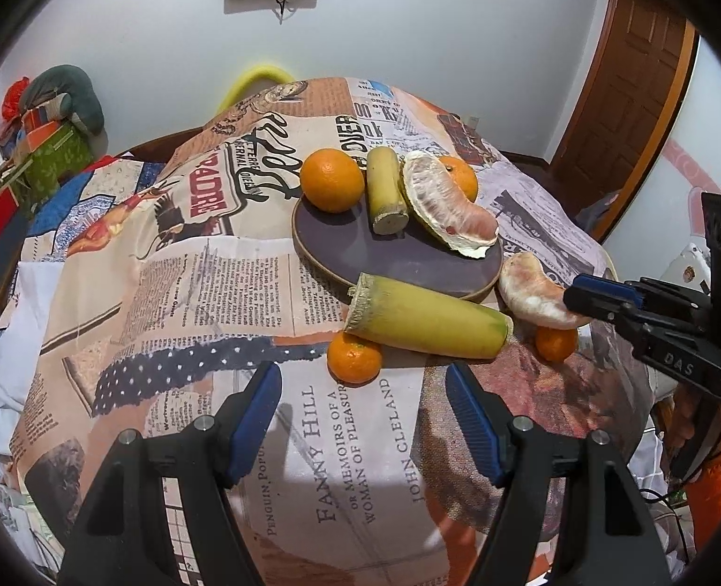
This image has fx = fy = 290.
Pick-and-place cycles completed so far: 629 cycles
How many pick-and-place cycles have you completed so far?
629 cycles
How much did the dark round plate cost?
I can't tell the plate's price from a photo.
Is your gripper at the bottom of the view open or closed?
My gripper is open, with a wide gap between its two fingers.
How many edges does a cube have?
Twelve edges
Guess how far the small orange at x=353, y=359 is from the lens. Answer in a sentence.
The scene depth at the small orange at x=353, y=359 is 0.160 m.
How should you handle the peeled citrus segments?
Gently, with a light grip to avoid crushing them.
